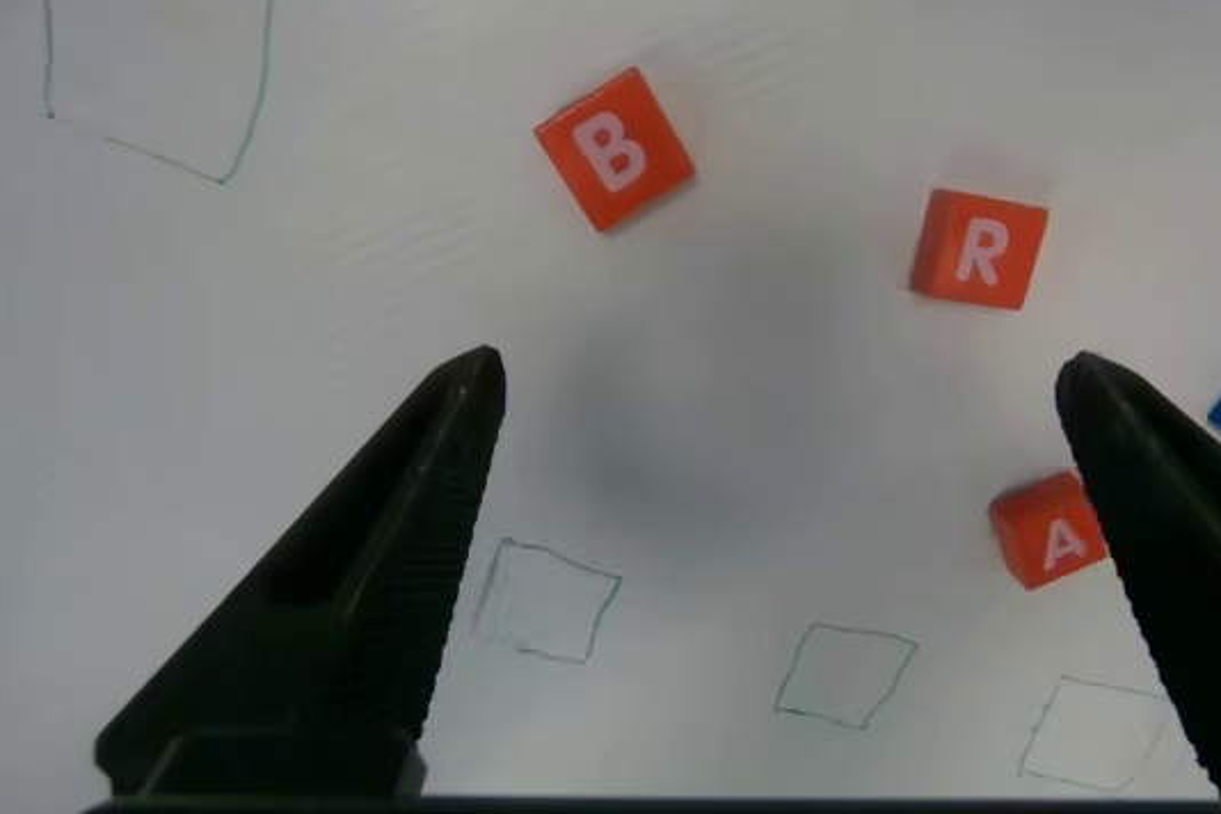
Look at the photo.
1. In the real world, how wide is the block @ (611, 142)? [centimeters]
3cm
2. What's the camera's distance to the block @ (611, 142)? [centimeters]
18cm
